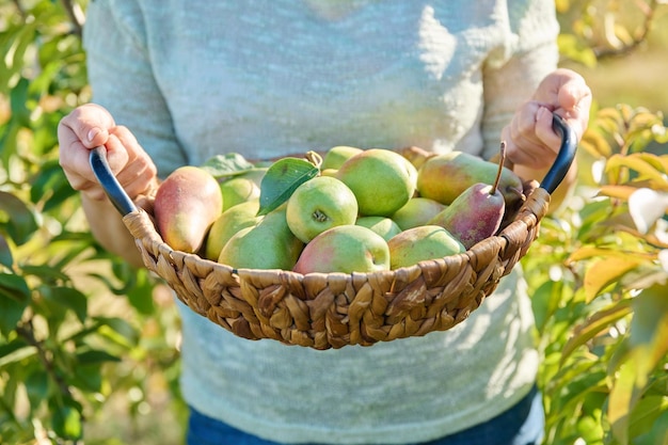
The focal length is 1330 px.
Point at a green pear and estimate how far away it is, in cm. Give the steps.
Pixel: (463, 176)
Endpoints: (417, 174), (521, 181)
Size in pixels = √((521 − 417)² + (181 − 174)²) = 104 px
Actual size ≈ 10.4 cm
Distance = focal length × actual size / size in pixels = 1330 × 10.4 / 104 = 133.0 cm
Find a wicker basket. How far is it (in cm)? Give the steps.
Pixel: (343, 292)
Endpoints: (146, 267), (526, 250)
Size in pixels = √((526 − 146)² + (267 − 250)²) = 380 px
Actual size ≈ 32.6 cm
Distance = focal length × actual size / size in pixels = 1330 × 32.6 / 380 = 114.1 cm
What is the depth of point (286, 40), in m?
1.47
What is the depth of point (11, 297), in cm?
153.7
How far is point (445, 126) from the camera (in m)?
1.50
